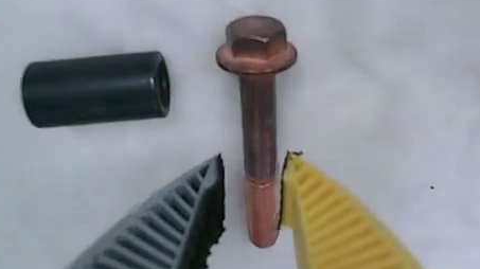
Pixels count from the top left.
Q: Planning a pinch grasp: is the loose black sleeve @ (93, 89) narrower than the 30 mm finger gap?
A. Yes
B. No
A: A
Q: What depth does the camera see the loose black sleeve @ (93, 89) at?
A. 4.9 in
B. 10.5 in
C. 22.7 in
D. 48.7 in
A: A
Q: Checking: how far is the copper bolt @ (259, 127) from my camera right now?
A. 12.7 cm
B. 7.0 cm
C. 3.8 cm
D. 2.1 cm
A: A
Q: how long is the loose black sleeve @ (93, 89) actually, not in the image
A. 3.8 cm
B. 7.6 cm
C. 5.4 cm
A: A
